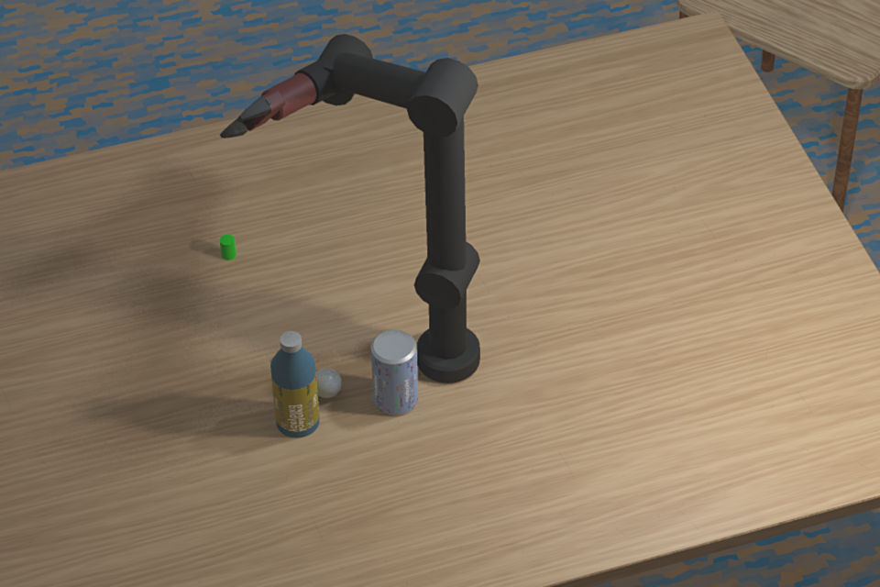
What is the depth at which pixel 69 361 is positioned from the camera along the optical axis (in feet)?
11.602

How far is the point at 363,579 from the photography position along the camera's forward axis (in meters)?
3.259

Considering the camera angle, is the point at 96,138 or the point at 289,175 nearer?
the point at 289,175

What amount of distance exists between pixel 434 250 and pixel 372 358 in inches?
7.45

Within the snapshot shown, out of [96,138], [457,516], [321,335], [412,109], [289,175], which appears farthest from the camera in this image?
[96,138]

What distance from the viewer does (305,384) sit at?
335.3 centimetres

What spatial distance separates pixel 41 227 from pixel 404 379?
0.703 metres

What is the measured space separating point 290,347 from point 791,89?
2.114 meters

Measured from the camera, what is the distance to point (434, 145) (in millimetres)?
3170

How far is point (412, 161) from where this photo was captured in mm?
3819

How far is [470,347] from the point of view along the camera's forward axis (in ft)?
11.483

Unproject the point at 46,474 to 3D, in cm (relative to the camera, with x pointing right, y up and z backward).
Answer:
(-56.6, -26.0, -339.1)

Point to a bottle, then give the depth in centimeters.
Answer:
(294, 388), 335.0 centimeters

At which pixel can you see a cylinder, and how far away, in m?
[227,247], 3.653 m

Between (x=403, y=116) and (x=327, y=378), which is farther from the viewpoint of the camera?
(x=403, y=116)

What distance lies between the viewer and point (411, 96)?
3.167m

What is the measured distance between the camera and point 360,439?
342.8 centimetres

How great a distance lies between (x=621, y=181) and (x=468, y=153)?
0.253 meters

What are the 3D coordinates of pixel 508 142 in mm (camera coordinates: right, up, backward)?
(111, 246, -3847)
